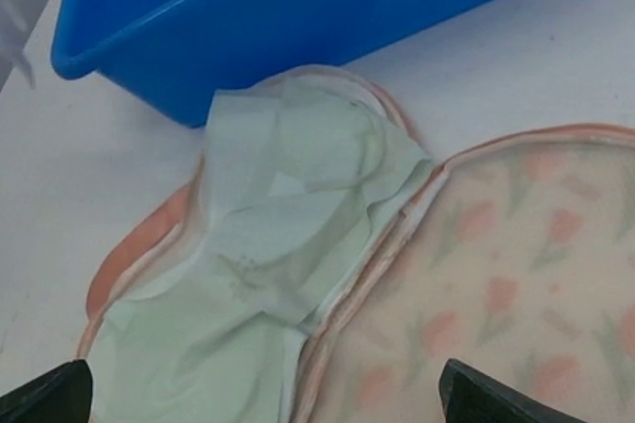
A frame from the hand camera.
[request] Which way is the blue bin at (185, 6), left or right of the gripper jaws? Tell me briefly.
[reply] For the blue bin, it's left.
